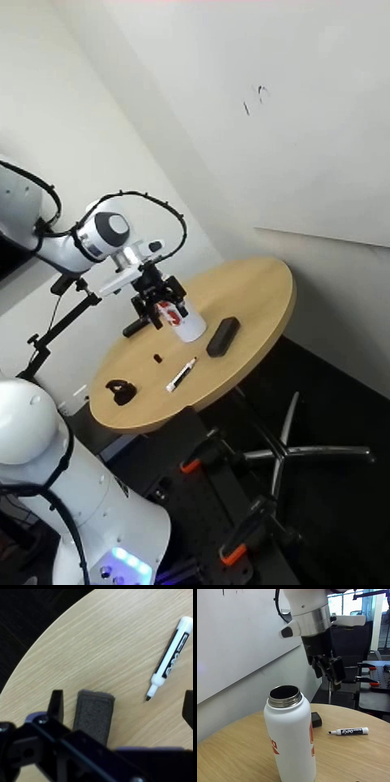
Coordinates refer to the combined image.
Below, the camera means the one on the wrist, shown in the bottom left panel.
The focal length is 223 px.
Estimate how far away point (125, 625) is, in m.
0.303
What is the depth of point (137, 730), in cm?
31.7
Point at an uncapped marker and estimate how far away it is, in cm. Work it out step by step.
Location: (171, 654)
Edge pixels: (149, 699), (190, 616)
Size in pixels = sqrt((190 - 149)^2 + (699 - 616)^2) = 93 px
Actual size ≈ 11.8 cm
Depth = focal length * actual size / size in pixels = 223 * 11.8 / 93 = 28.3 cm
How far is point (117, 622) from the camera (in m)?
0.303
